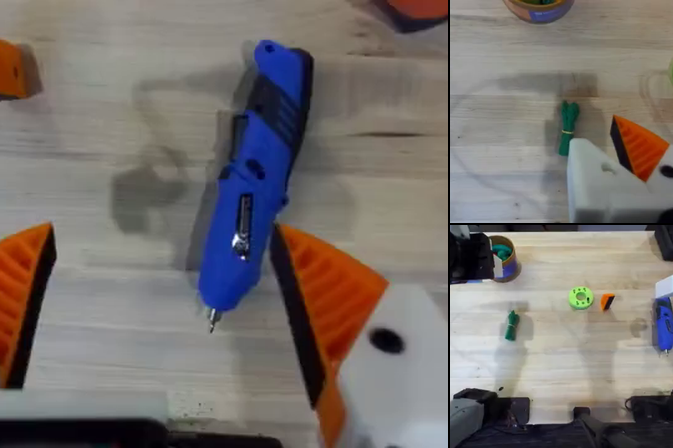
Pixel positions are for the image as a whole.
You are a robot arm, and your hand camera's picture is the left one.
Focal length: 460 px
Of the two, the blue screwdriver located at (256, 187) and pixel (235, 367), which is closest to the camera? blue screwdriver located at (256, 187)
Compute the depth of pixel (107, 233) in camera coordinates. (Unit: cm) 37.4
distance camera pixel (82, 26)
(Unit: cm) 33.5
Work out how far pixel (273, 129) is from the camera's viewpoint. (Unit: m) 0.331
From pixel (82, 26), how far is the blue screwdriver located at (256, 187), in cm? 18.1
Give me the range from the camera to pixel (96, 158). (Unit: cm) 35.9
